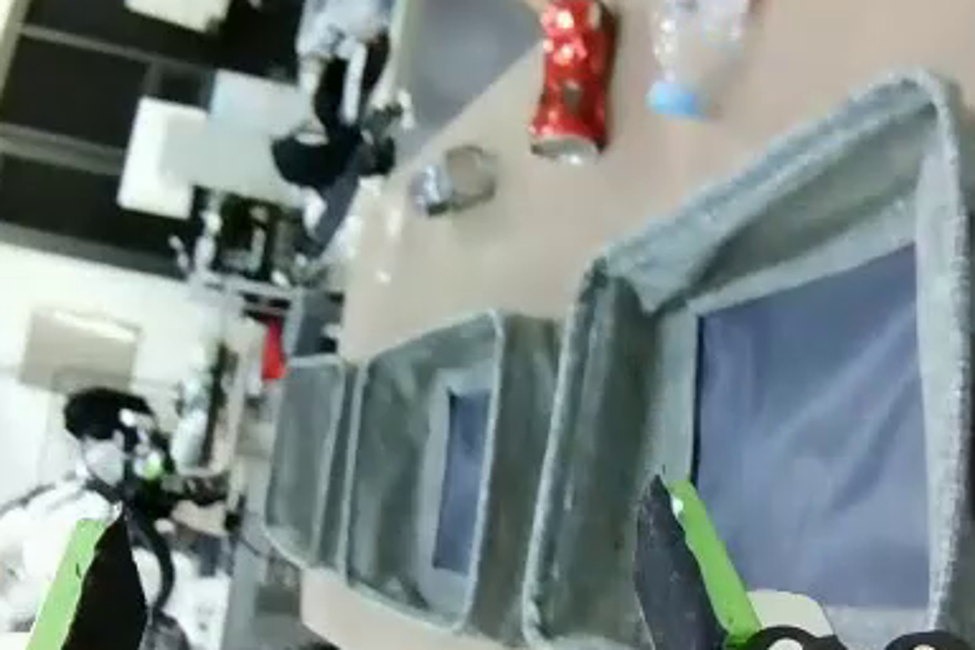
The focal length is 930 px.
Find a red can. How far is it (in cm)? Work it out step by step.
Location: (575, 72)
Edge pixels: (545, 73), (611, 78)
Apparent span = √((611 - 545)² + (78 - 73)²) = 66 px
True span ≈ 5.0 cm
Depth = focal length · true span / apparent span = 930 · 5.0 / 66 = 70.5 cm
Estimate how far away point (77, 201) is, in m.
5.151
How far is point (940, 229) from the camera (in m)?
0.259
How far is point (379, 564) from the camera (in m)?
0.807
